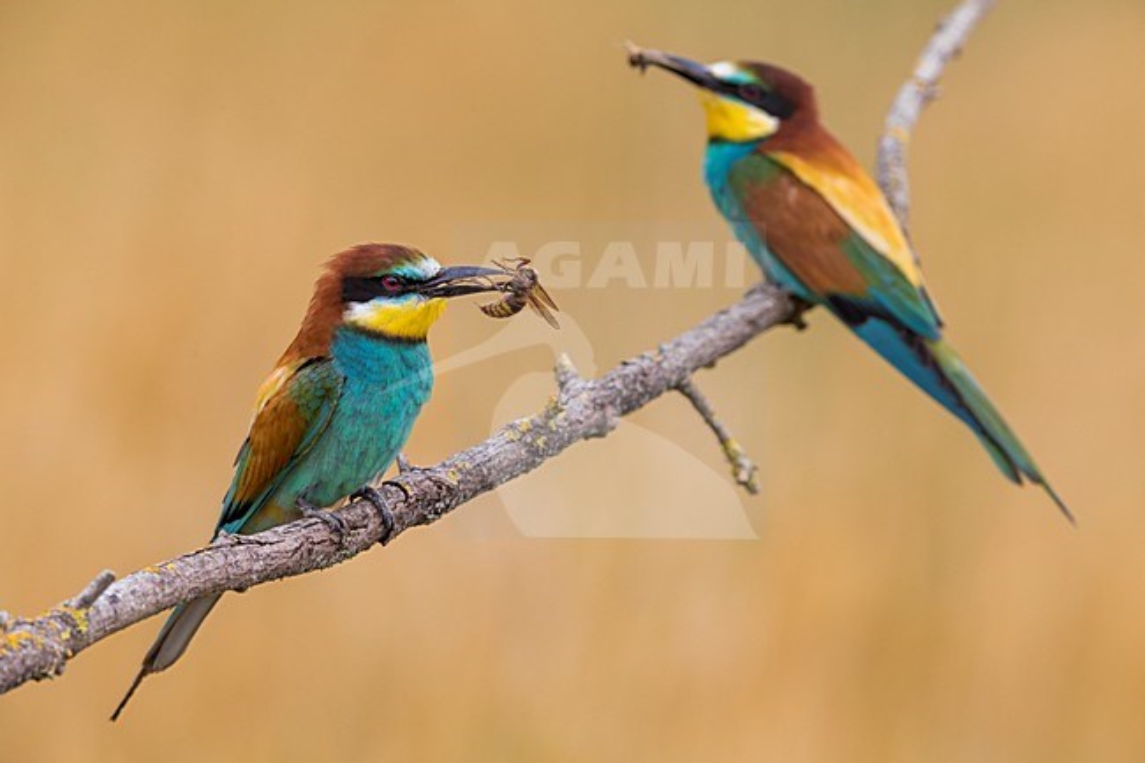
* **the perched bee-eater at column 333, row 402 width (real) (centimeters):** 5.8
